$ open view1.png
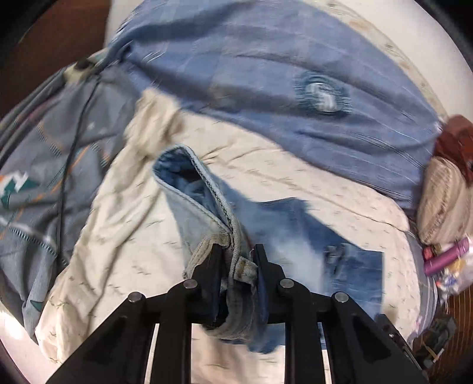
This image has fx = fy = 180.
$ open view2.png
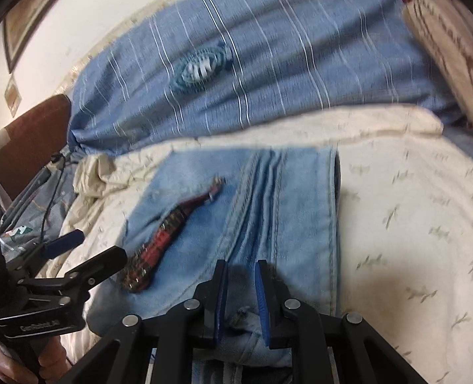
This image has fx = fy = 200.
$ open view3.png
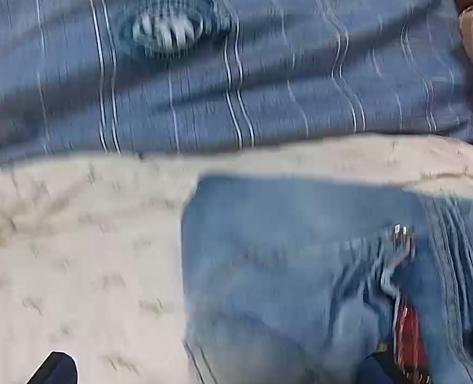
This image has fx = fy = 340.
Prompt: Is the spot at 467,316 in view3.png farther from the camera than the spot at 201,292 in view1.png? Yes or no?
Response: yes

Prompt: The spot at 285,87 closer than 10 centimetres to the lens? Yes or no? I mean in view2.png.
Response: no

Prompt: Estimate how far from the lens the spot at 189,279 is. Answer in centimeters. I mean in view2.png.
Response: 11.8 centimetres

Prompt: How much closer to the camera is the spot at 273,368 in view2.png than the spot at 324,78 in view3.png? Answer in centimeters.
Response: 36.0 centimetres

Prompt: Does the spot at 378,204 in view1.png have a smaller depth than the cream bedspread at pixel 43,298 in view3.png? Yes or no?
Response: no

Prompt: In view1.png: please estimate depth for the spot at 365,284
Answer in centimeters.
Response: 19.8 centimetres

